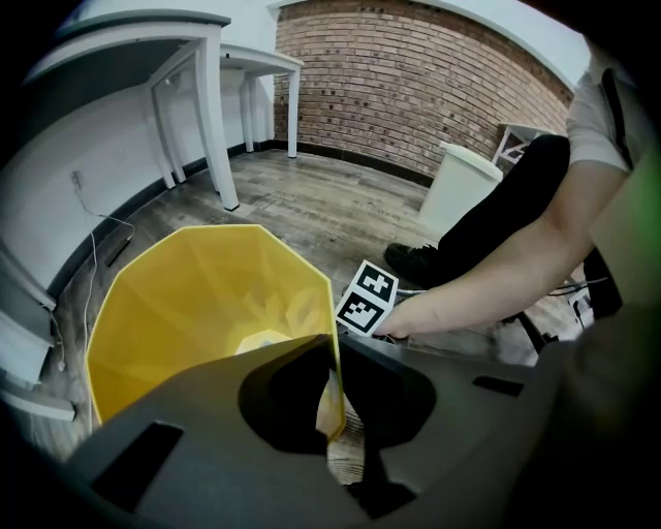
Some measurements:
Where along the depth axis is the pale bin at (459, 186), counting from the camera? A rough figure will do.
Around 0.54 metres
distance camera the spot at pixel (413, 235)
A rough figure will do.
Around 0.66 metres
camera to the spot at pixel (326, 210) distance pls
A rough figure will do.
Around 0.69 metres
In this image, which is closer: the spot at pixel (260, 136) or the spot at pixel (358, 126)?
The spot at pixel (358, 126)
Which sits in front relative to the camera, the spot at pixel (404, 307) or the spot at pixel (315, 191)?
The spot at pixel (404, 307)
